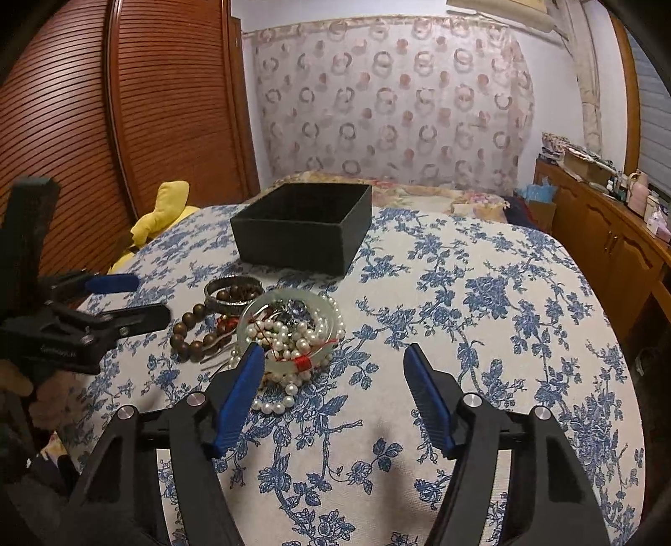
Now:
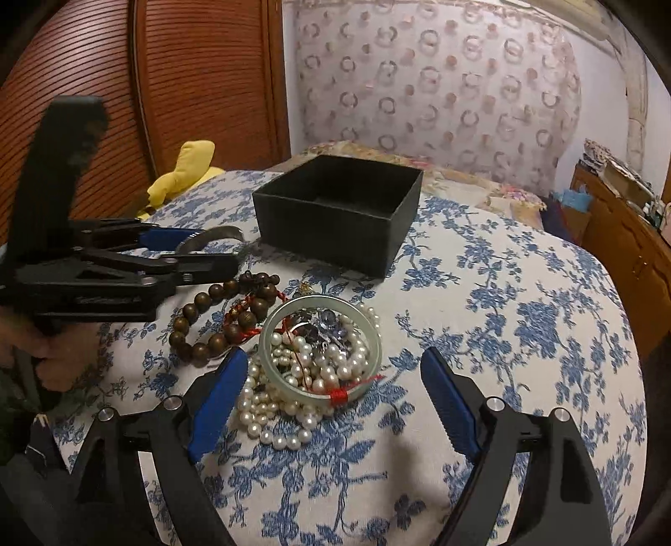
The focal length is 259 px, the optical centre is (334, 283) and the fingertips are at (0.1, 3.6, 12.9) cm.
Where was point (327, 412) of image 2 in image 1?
[305, 377]
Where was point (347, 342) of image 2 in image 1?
[315, 321]
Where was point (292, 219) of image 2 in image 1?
[264, 237]
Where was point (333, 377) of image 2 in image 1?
[305, 345]
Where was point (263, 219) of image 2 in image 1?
[240, 242]
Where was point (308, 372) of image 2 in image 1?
[287, 347]
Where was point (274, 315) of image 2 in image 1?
[248, 307]
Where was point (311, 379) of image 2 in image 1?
[289, 351]
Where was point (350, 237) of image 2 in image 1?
[311, 244]
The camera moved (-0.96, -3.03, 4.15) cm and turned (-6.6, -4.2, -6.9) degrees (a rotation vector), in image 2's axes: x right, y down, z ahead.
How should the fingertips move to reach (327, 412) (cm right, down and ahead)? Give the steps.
Same point in image 1: (305, 377)
Lens distortion: too large to triangulate
Estimated depth ≈ 12.9 cm
Right of the camera ≈ -0.4 cm
Down from the camera ≈ 7.0 cm
From the fingertips = (right, down, depth) − fingertips = (-0.4, 7.0, 12.9) − (0.1, 3.6, 12.9) = (-0.5, 3.4, 0.0) cm
Would the fingertips close on that exact spot? no
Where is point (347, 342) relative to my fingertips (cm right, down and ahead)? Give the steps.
Same point in image 1: (315, 321)
Lens distortion: small
Corrected for the turn = (315, 321) rotated by (6.6, 4.2, 6.9) degrees = (332, 290)
Parallax in y = 290 − 342 = -52 px
Pixels from centre = 290 − 283 = 7 px
Depth = (focal length × move down − pixels from centre × move ahead) / parallax = (259 × (-3.03) − 7 × 4.15) / (-52) = (-784.77 − 29.05) / (-52) = -813.82 / (-52) = 15.7 cm
Right of the camera = (x − centre x) × depth / focal length = (347 − 334) × 15.7 / 259 = 0.8 cm
Down from the camera = (y − centre y) × depth / focal length = (342 − 283) × 15.7 / 259 = 3.6 cm
From the fingertips = (right, down, depth) − fingertips = (0.8, 3.6, 15.7) − (0.1, 3.6, 12.9) = (0.7, 0.0, 2.8) cm
Would the fingertips close on that exact spot? no
